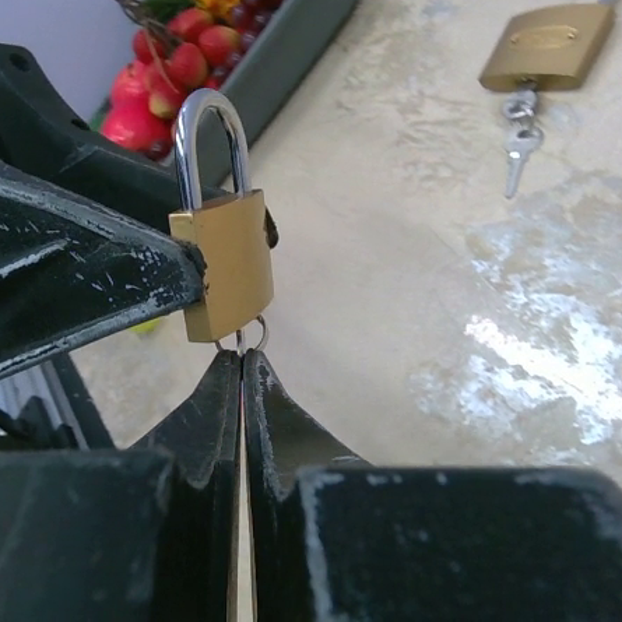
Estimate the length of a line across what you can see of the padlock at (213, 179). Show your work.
Real size ≈ 5.7 cm
Edge pixels: (203, 89), (230, 332)
Size in pixels = √((230 - 203)² + (332 - 89)²) = 244 px
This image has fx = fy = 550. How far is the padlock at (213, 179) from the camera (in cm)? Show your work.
Distance = focal length · real size / size in pixels = 550 · 5.7 / 244 = 12.8 cm
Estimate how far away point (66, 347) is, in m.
0.135
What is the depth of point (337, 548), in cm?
3.0
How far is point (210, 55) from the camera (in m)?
0.511
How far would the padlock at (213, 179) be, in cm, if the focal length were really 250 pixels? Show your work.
Distance = focal length · real size / size in pixels = 250 · 5.7 / 244 = 5.8 cm
